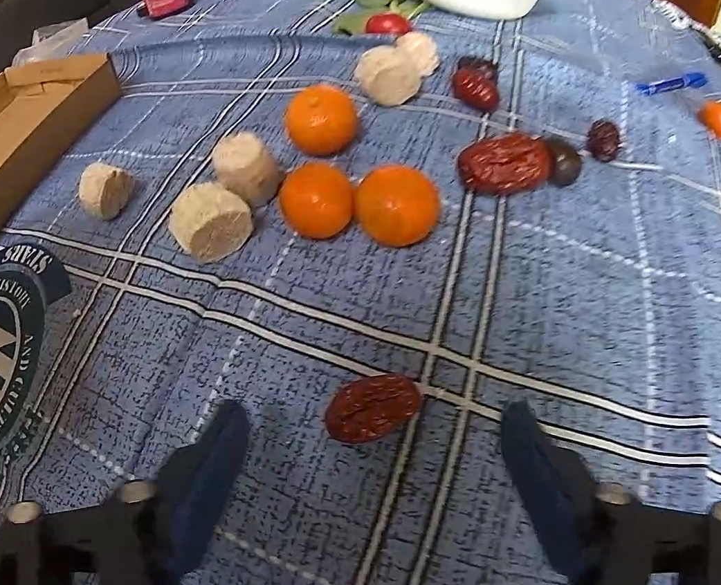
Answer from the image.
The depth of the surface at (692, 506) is 10.1 cm.
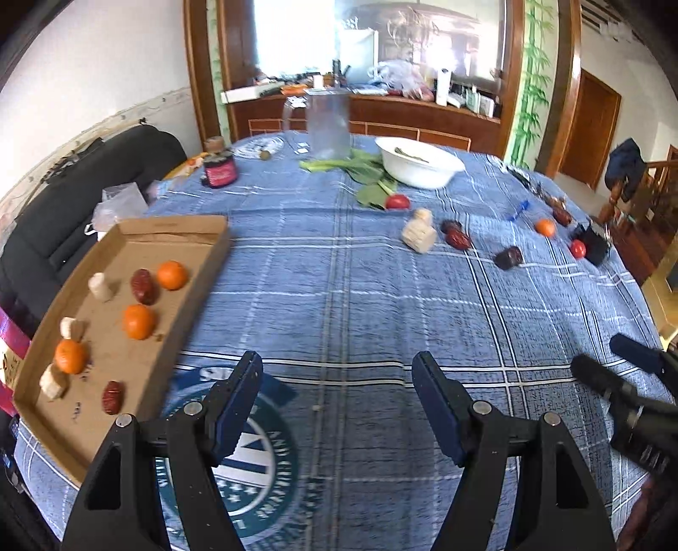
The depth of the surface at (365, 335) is 20.9 cm.
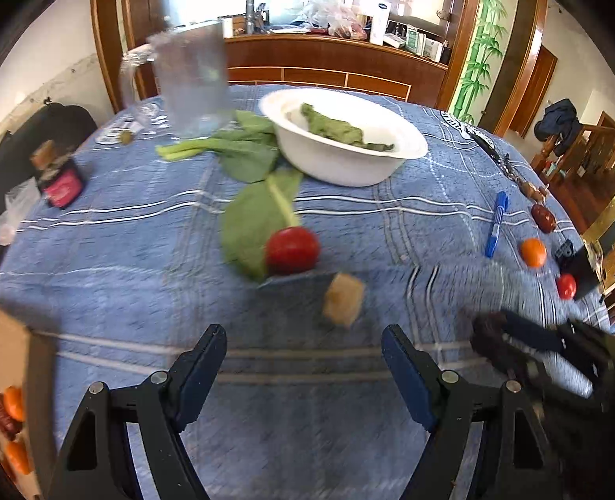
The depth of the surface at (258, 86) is 34.7 cm.
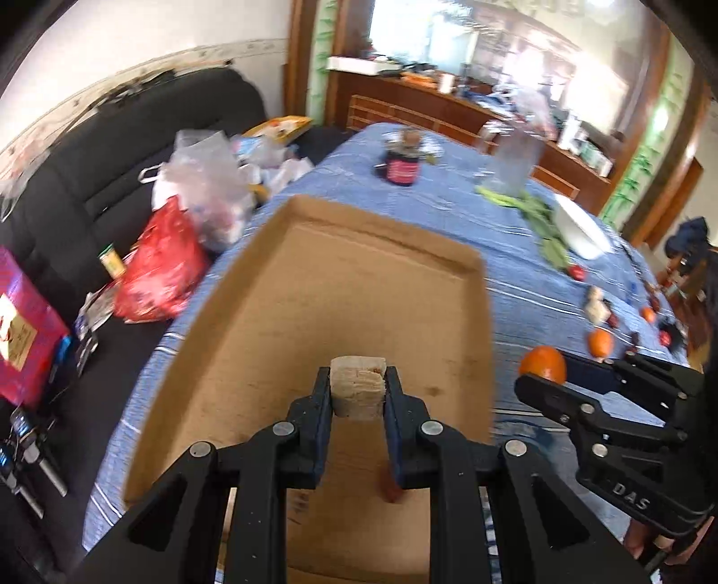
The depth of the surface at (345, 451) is 16.2 cm.
